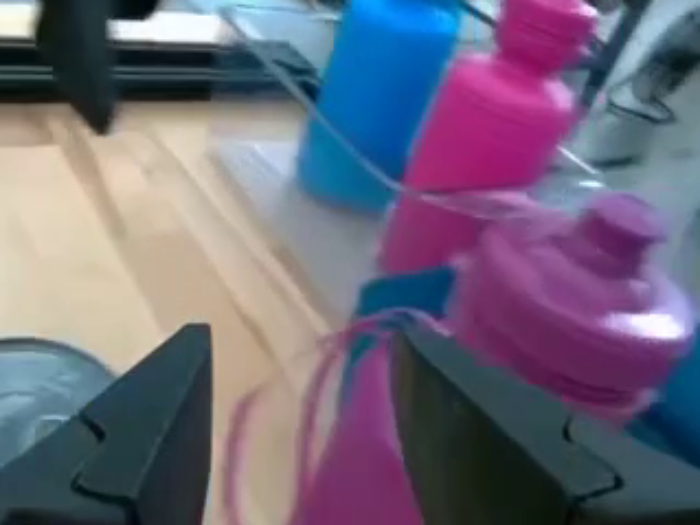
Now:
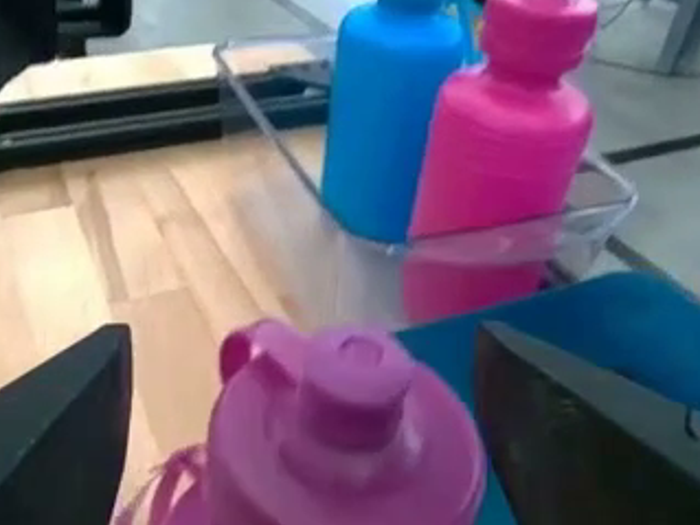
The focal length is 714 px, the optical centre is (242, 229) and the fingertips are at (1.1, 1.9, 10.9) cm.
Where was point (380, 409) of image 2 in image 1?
[641, 241]
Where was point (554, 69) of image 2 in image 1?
[557, 60]
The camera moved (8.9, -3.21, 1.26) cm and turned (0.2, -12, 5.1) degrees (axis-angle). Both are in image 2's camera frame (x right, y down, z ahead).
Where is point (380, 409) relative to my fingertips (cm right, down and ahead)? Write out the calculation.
Match in image 1: (641, 241)
Lens distortion: small
With the camera's turn undone = (641, 241) rotated by (-0.2, 12, -5.1) degrees = (866, 197)
Disparity in x = 866 − 380 = 486 px
Pixels from centre = 866 − 242 = 624 px
Depth = (focal length × move right − pixels from centre × move ahead) / disparity = (714 × 8.9 − 624 × 1.26) / 486 = (6354.6 − 786.24) / 486 = 5568.36 / 486 = 11.5 cm
Right of the camera = (x − centre x) × depth / focal length = (380 − 242) × 11.5 / 714 = 2.2 cm
Down from the camera = (y − centre y) × depth / focal length = (409 − 229) × 11.5 / 714 = 2.9 cm
From the fingertips = (right, down, depth) − fingertips = (2.2, 2.9, 11.5) − (1.1, 1.9, 10.9) = (1.1, 1.0, 0.6) cm
Between the fingers? maybe
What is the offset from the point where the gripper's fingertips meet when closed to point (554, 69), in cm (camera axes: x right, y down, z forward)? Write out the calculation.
Match in image 1: (557, 60)
Lens distortion: small
With the camera's turn undone = (557, 60) rotated by (-0.2, 12, -5.1) degrees = (737, 4)
Disparity in x = 737 − 554 = 183 px
Pixels from centre = 737 − 242 = 495 px
Depth = (focal length × move right − pixels from centre × move ahead) / disparity = (714 × 8.9 − 495 × 1.26) / 183 = (6354.6 − 623.7) / 183 = 5730.9 / 183 = 31.3 cm
Right of the camera = (x − centre x) × depth / focal length = (554 − 242) × 31.3 / 714 = 13.7 cm
Down from the camera = (y − centre y) × depth / focal length = (69 − 229) × 31.3 / 714 = -7.0 cm
From the fingertips = (right, down, depth) − fingertips = (13.7, -7.0, 31.3) − (1.1, 1.9, 10.9) = (12.6, -8.9, 20.4) cm
Between the fingers? no
